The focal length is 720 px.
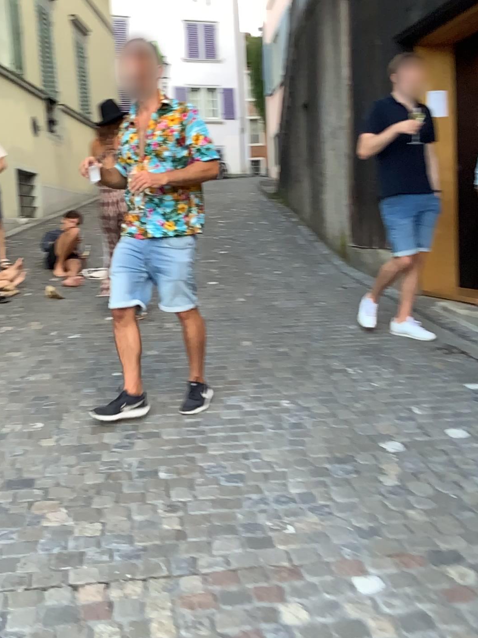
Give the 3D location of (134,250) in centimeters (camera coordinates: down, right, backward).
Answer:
(-33, -51, -351)

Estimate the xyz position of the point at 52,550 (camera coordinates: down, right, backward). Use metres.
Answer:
(0.78, -0.63, -2.42)

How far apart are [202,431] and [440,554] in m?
1.36

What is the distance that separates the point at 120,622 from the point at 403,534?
102cm

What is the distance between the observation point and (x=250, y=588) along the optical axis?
2.23m

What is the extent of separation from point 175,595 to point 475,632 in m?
0.85

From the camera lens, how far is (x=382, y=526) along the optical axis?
258cm

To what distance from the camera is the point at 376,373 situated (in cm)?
425

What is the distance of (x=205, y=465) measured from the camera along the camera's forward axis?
309cm

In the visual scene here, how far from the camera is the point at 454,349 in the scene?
471cm

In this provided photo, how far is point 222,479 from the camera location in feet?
9.73

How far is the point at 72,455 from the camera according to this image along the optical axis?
317 cm

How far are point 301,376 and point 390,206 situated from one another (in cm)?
143

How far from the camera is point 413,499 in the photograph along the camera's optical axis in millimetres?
2770

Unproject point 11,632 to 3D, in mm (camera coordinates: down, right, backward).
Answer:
(878, -637, -2024)

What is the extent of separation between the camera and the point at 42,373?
4.27 meters
